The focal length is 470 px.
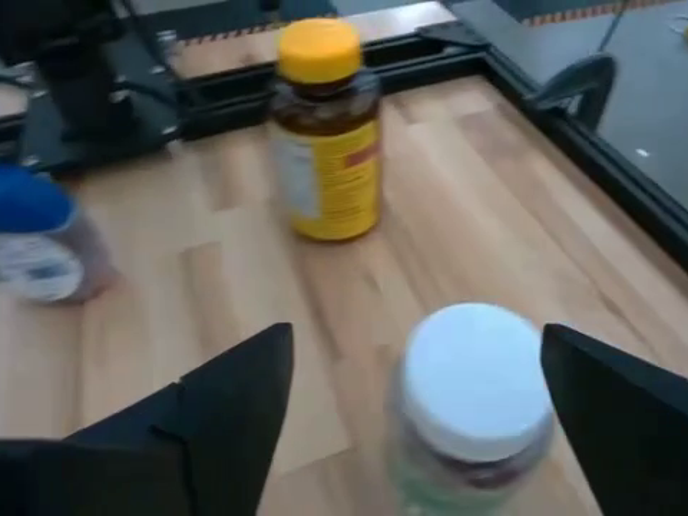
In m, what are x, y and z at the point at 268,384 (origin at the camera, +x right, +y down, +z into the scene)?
(-0.014, 0.024, 0.088)

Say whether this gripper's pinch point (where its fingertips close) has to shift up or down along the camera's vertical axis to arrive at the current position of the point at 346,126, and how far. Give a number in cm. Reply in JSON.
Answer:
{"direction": "up", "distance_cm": 9.5}

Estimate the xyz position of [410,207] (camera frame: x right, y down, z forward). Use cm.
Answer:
(5.3, -4.0, 36.4)

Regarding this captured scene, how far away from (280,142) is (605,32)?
8.661 feet

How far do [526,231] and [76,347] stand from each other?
0.314m

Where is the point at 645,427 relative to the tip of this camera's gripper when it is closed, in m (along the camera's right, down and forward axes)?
(0.028, 0.007, -0.040)

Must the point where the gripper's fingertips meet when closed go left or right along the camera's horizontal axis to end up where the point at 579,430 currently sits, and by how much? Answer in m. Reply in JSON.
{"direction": "right", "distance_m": 0.027}

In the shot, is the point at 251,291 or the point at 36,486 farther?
the point at 251,291

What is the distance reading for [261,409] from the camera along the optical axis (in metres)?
0.085

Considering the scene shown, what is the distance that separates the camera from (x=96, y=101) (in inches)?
15.00

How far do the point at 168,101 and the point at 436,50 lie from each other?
0.275 m

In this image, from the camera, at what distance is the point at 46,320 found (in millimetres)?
317

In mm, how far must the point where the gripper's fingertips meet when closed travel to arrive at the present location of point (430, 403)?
45

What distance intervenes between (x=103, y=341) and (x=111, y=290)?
42 millimetres

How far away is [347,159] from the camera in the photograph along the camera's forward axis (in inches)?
11.12

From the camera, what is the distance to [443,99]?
18.23 inches

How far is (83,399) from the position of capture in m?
0.278

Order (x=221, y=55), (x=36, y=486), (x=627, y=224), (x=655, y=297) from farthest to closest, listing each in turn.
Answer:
(x=221, y=55) → (x=627, y=224) → (x=655, y=297) → (x=36, y=486)

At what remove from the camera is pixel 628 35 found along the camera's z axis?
231.3 cm

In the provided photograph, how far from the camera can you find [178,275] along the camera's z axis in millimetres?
334

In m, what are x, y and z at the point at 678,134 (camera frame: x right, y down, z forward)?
(1.340, -0.497, 1.752)

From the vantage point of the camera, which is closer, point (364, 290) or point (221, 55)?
point (364, 290)

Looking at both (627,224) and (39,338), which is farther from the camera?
(627,224)

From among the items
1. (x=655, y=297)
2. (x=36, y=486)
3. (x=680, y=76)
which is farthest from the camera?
(x=680, y=76)

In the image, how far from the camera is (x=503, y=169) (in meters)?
0.386

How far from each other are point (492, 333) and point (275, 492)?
0.149m

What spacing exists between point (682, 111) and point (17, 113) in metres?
2.282
